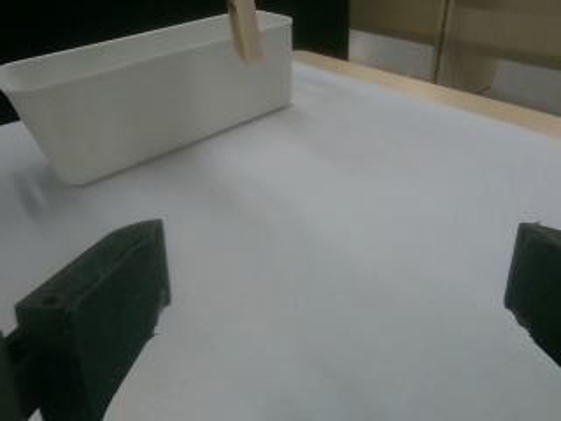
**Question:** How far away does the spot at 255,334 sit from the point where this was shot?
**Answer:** 21.9 centimeters

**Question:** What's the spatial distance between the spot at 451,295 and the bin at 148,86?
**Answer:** 30.0 centimeters

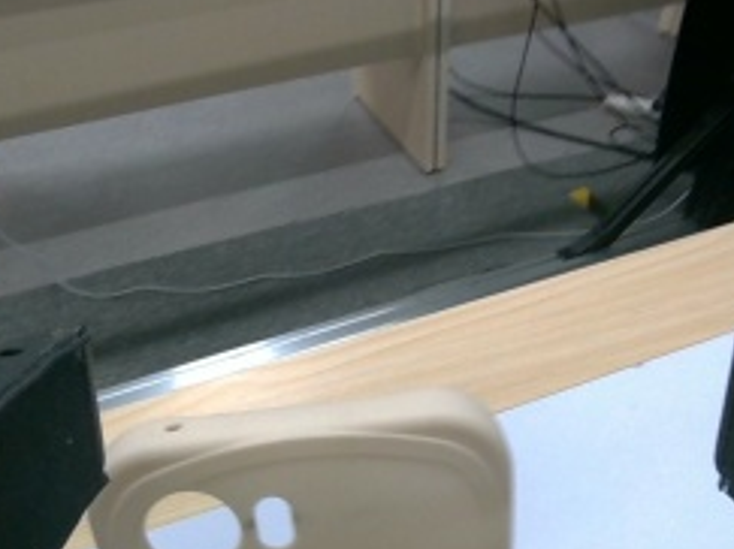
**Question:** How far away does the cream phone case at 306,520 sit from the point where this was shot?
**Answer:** 12.4 centimeters

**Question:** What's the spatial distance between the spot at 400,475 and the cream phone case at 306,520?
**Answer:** 2.0 centimeters

